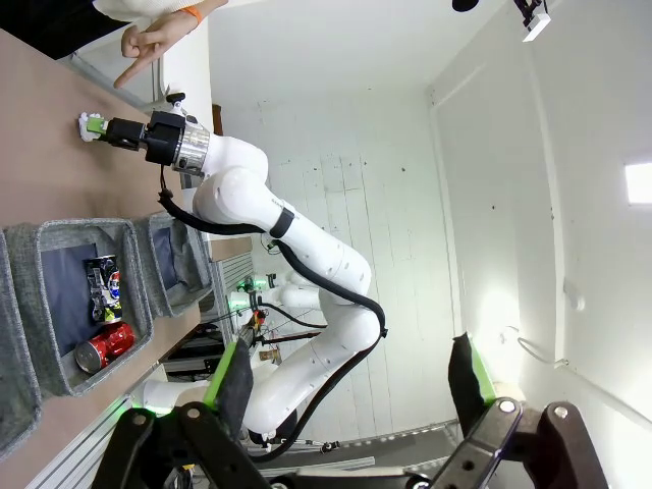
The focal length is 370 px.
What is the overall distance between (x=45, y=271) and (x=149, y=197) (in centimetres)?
44.8

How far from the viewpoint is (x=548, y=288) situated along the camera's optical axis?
2.053m

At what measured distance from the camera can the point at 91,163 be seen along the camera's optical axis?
1.882ft

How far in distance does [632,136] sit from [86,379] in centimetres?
196.4

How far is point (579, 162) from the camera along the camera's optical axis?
158.5 centimetres

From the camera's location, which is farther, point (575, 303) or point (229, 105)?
point (229, 105)

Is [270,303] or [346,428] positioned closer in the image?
[270,303]

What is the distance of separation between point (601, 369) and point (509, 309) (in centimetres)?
106.2

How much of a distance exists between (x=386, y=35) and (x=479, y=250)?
6.214 feet

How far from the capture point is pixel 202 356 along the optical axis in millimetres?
2182

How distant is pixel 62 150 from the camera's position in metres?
0.484

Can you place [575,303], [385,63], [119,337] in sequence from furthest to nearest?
[385,63], [575,303], [119,337]

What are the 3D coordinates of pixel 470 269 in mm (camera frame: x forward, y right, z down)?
(3238, 1305, 176)

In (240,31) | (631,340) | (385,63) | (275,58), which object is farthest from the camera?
(385,63)

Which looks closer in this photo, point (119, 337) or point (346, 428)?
point (119, 337)

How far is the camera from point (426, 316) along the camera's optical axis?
11.945 feet

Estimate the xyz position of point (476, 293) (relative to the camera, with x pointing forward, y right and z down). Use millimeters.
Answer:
(3172, 1346, 397)

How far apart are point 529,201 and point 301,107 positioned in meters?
2.287

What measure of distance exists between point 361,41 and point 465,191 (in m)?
1.571

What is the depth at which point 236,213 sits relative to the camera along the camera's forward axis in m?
0.566

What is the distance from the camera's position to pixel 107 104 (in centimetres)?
63.2

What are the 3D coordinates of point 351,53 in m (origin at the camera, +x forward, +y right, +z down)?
(2.536, 0.178, -1.496)

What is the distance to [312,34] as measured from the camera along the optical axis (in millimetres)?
2190
